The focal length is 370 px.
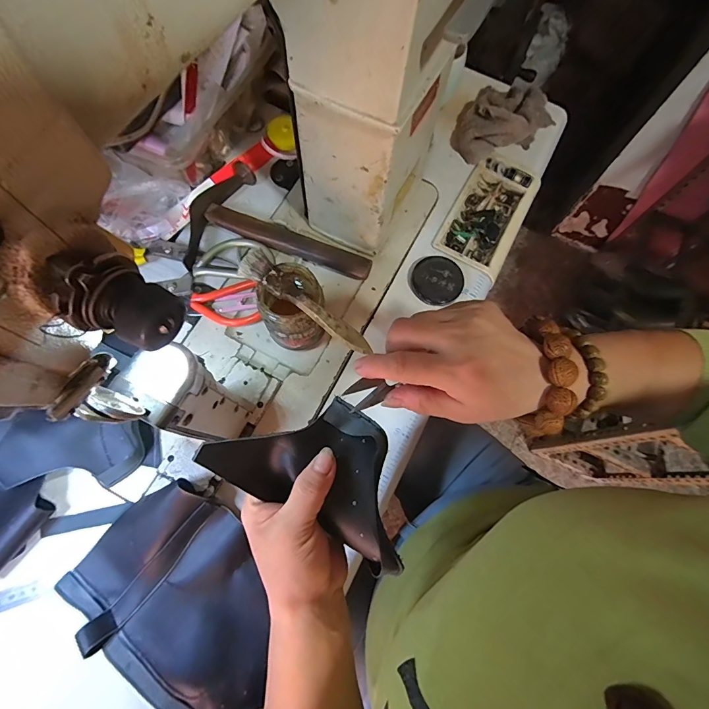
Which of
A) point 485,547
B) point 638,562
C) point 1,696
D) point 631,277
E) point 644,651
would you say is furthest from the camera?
point 631,277

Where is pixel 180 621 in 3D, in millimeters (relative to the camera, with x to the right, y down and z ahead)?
(-162, 249, 349)

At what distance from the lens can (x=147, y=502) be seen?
382 mm

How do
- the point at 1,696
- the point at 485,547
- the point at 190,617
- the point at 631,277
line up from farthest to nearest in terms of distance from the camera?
the point at 631,277 > the point at 1,696 > the point at 190,617 > the point at 485,547

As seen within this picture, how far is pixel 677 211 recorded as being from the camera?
1.036 m

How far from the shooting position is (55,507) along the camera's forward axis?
38.0cm

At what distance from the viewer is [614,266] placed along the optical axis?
4.008 ft

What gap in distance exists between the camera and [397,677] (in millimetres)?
215

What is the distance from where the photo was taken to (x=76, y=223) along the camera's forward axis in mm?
108

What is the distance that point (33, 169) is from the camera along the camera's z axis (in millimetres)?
92

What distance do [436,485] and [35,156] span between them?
50.4 centimetres

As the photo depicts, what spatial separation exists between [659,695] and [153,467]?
0.413 metres

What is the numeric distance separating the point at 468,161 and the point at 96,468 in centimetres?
60.1

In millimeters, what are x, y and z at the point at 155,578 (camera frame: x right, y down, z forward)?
(-190, 214, 357)

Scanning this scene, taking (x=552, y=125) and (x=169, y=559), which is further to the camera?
(x=552, y=125)

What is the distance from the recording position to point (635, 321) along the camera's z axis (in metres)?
0.952

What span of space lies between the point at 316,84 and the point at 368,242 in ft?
0.620

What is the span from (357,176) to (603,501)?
1.100ft

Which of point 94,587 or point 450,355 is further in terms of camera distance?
point 94,587

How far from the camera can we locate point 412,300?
0.465m

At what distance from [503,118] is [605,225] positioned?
0.956 metres

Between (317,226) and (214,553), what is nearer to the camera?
(214,553)

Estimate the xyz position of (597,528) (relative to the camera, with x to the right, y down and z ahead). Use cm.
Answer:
(14.1, 10.2, 21.8)
